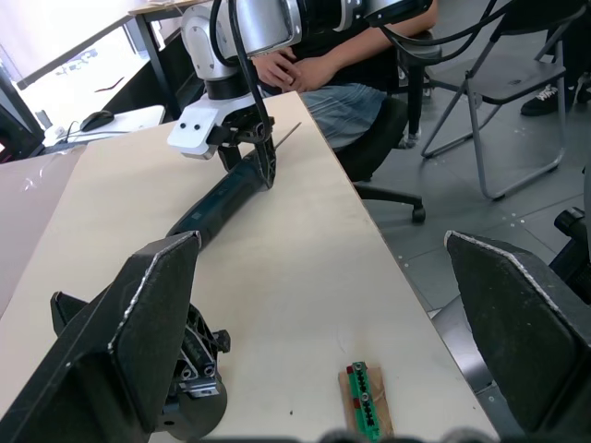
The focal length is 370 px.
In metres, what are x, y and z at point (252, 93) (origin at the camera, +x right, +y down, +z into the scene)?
(-0.040, -0.121, 0.343)

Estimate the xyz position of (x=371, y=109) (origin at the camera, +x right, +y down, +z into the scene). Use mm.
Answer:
(186, -268, 867)

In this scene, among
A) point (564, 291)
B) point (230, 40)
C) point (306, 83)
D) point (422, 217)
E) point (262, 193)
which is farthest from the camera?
point (422, 217)

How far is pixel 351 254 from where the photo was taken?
344 millimetres

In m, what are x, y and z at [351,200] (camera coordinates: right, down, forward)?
(0.063, -0.022, 0.401)

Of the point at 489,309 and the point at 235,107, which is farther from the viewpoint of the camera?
the point at 235,107

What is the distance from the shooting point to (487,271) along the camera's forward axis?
8.0 cm

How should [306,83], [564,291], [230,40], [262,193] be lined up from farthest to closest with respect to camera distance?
[306,83] > [262,193] > [230,40] > [564,291]

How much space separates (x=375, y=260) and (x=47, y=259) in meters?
0.359

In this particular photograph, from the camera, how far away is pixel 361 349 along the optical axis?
27.2 centimetres

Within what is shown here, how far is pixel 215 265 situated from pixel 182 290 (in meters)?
0.285

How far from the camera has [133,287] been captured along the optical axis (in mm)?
67

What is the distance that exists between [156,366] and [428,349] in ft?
0.780

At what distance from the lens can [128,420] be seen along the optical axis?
0.207 ft

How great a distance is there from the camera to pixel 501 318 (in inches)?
3.02

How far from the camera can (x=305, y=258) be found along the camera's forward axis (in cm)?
35.0

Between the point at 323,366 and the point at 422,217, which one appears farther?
the point at 422,217

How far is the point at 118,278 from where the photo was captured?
6.9 cm

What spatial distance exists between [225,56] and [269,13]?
0.184ft

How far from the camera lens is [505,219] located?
123.1 cm

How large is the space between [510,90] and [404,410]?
4.075 ft

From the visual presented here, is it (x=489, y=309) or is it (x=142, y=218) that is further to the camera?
(x=142, y=218)

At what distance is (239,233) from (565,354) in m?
0.349
